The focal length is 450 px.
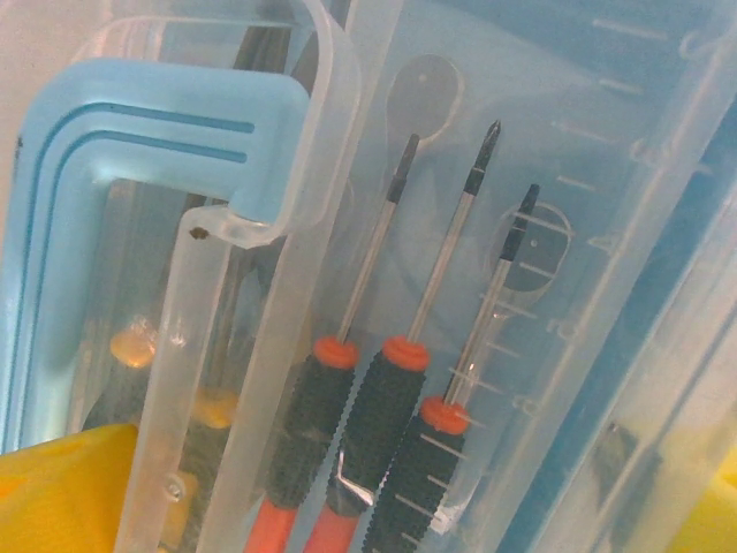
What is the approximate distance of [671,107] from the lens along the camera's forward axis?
0.443 ft

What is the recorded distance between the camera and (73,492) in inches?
3.01

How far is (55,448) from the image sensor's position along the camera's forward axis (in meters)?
0.081

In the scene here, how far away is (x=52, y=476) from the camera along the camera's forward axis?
72mm

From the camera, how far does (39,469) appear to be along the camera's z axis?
73 millimetres

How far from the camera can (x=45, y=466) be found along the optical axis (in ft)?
0.243

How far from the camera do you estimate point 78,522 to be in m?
0.078

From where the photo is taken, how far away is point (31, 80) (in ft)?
0.791
